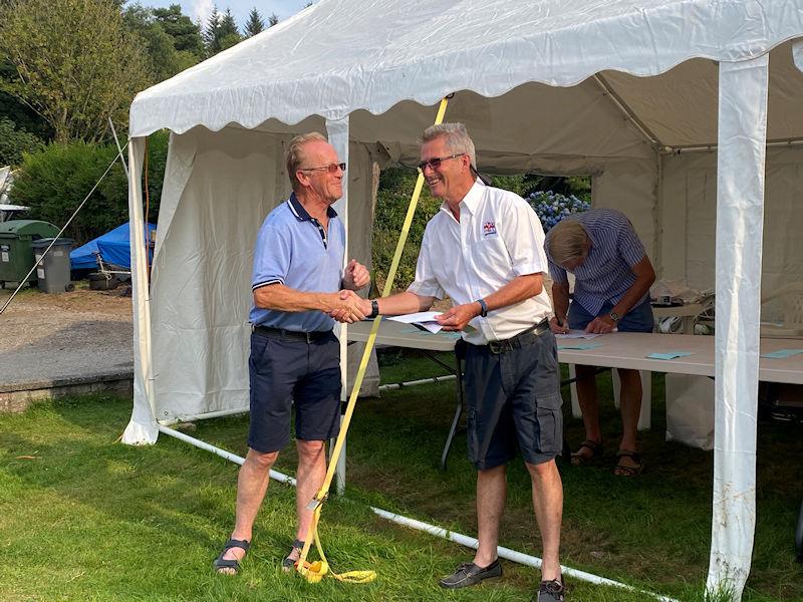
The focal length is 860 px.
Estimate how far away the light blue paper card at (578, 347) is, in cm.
428.5
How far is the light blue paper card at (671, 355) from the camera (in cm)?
386.6
